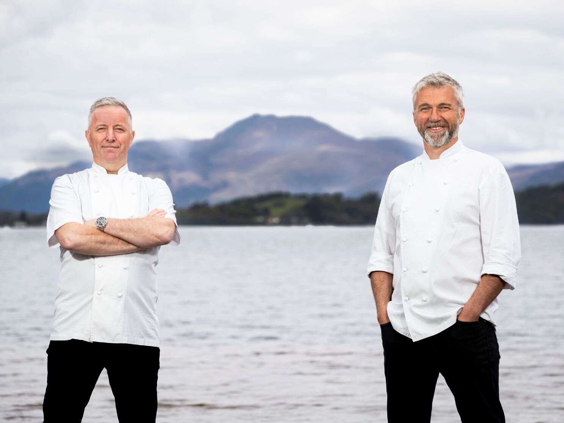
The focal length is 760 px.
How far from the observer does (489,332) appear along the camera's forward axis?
3.60 metres

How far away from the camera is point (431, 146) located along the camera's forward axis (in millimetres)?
3831

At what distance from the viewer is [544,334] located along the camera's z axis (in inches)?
721

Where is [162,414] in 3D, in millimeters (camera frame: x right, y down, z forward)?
(-1292, 2184, 8233)

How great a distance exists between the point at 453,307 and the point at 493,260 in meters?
0.29

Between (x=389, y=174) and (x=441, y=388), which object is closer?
(x=389, y=174)

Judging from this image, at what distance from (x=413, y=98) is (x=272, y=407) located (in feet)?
17.7

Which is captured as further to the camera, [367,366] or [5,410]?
[367,366]

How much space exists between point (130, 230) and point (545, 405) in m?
6.12

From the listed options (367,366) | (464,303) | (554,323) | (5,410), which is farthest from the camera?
(554,323)

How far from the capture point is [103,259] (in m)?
3.91

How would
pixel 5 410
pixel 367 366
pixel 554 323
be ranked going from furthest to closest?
pixel 554 323 → pixel 367 366 → pixel 5 410

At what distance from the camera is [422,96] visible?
12.5ft

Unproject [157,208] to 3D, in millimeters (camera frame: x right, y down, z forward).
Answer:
(-668, -18, 4101)

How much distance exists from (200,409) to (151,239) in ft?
16.2

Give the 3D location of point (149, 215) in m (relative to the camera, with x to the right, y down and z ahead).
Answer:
(-0.70, 0.02, 4.04)

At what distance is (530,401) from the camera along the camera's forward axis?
861 cm

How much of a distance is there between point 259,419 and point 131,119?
15.1 ft

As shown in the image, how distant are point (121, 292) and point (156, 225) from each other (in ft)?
1.26

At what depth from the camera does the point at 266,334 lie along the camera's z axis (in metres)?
18.4

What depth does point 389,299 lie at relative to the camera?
3922 millimetres

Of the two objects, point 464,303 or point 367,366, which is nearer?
point 464,303

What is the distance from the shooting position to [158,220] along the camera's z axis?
3960mm
